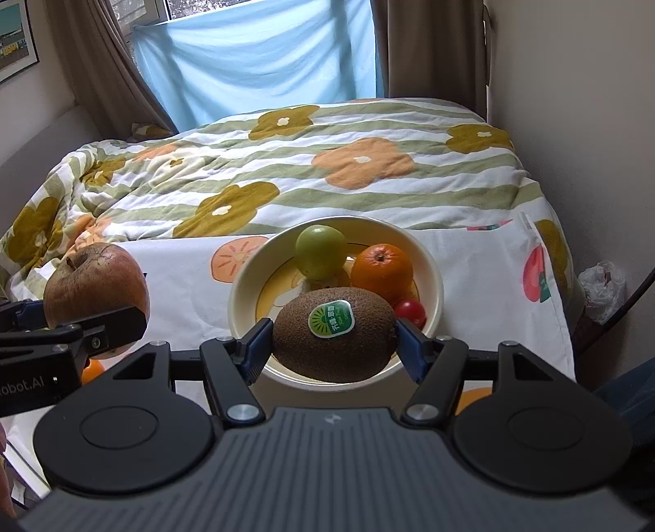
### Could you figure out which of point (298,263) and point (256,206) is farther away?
point (256,206)

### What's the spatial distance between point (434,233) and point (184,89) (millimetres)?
approximately 1629 mm

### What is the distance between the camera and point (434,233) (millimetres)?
approximately 352 mm

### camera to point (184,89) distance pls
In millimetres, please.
approximately 1362 mm

